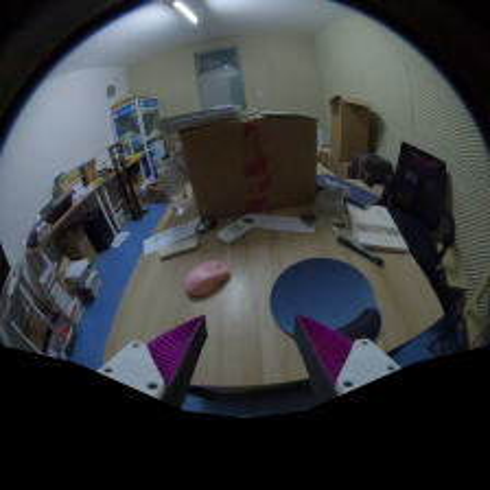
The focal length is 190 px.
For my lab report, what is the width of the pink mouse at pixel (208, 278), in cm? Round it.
roughly 7 cm
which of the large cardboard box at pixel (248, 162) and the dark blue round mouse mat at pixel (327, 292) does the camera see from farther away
the large cardboard box
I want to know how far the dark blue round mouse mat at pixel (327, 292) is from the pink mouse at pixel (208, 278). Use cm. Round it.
roughly 25 cm
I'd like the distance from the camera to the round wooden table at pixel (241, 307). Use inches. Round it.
roughly 14 in
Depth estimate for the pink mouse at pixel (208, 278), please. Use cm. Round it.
roughly 40 cm
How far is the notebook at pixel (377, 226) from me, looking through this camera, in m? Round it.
roughly 0.49 m
